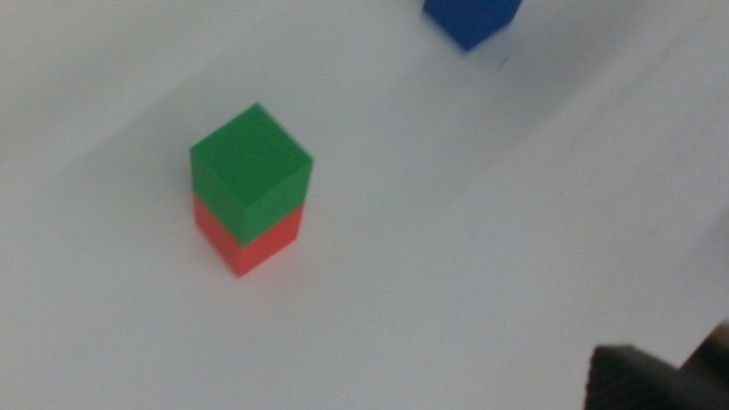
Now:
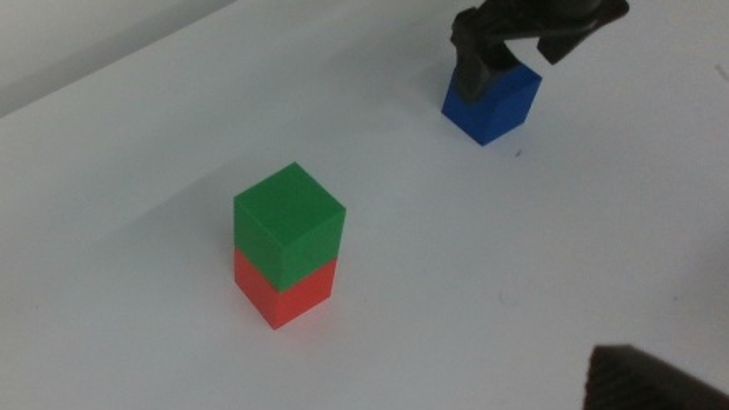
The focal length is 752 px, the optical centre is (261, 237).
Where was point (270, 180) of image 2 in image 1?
[229, 127]
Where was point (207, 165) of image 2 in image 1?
[162, 88]
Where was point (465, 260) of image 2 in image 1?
[441, 193]
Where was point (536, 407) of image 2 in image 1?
[511, 352]
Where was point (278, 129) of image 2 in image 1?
[240, 43]
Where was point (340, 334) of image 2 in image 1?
[309, 279]
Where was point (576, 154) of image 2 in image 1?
[565, 66]
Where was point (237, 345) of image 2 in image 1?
[200, 296]
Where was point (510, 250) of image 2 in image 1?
[489, 180]
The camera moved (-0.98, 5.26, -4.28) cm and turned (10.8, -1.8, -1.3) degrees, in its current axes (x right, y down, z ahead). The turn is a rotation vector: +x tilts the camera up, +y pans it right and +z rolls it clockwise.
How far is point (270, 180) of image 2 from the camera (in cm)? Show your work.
Same point in image 1: (229, 127)
Lens distortion: small
Without the rotation = (229, 127) rotated by (-10.8, 1.8, 1.3) degrees = (254, 269)
Shift in y = 269 - 180 = 89 px
Pixels from centre = 269 - 237 = 32 px
Depth = (focal length · move down - pixels from centre · move ahead) / shift = (752 · 5.26 - 32 · (-4.28)) / 89 = (3955.52 - (-136.96)) / 89 = 4092.48 / 89 = 46.0 cm
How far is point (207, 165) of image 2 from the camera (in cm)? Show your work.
Same point in image 1: (162, 88)
Lens distortion: small
Without the rotation = (162, 88) rotated by (-10.8, 1.8, 1.3) degrees = (189, 230)
Shift in y = 230 - 165 = 65 px
Pixels from centre = 230 - 237 = -7 px
Depth = (focal length · move down - pixels from centre · move ahead) / shift = (752 · 5.26 - (-7) · (-4.28)) / 65 = (3955.52 - 29.96) / 65 = 3925.56 / 65 = 60.4 cm
